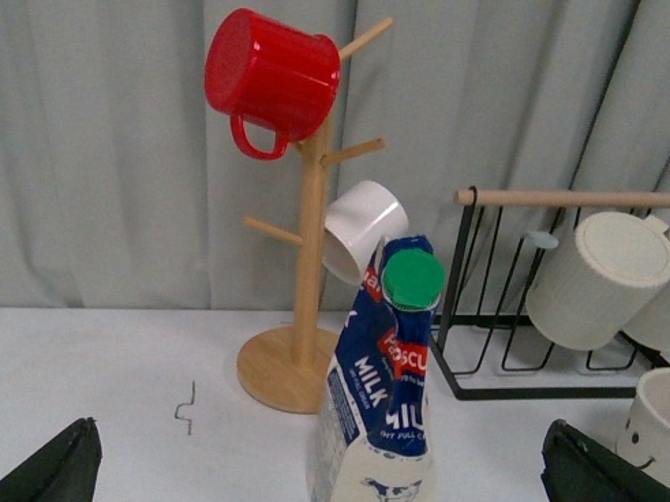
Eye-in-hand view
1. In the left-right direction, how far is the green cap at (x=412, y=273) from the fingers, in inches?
2.7 inches to the right
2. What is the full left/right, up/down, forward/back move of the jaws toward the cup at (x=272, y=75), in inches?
0.1 inches to the left, then 1.0 inches up, then 11.9 inches forward
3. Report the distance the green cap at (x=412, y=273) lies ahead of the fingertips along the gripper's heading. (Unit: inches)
6.9 inches
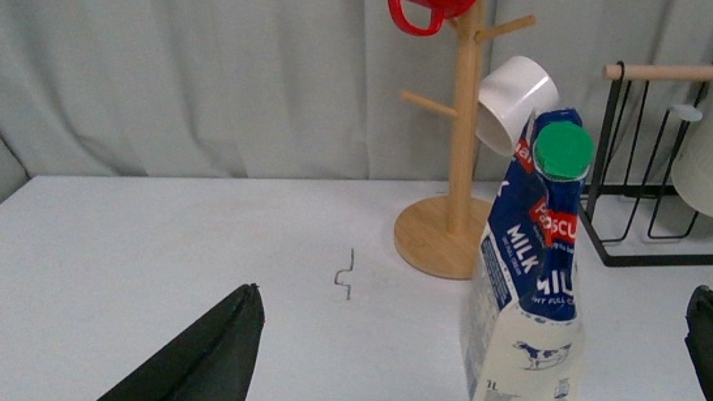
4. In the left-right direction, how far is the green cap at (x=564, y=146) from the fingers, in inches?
2.8 inches to the right
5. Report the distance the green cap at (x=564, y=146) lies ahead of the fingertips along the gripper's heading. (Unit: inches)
6.8 inches
